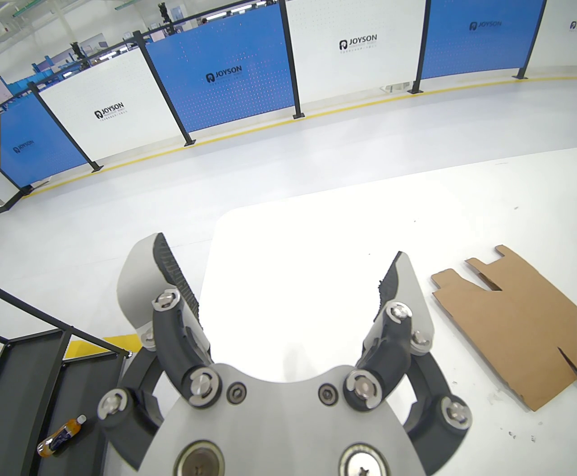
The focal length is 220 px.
- Can you tell me whether the spot at (x=290, y=179) or the spot at (x=283, y=391) is closer to the camera? Reply in plain English.
- The spot at (x=283, y=391) sits closer.
- For the log: distance between the spot at (x=231, y=313) and the spot at (x=362, y=135) in feet? Reply in plain English.
- About 7.4 feet.
- Estimate the distance between the camera and the spot at (x=231, y=313). Measure in feet. Reply in plain English.
- Around 1.0 feet.
- Depth reading at the spot at (x=62, y=101) in feet? Reply in plain English.
- About 6.8 feet.
- So how far away from us is the spot at (x=361, y=122) in this picture in feet? Reply in plain English.
- About 7.4 feet.
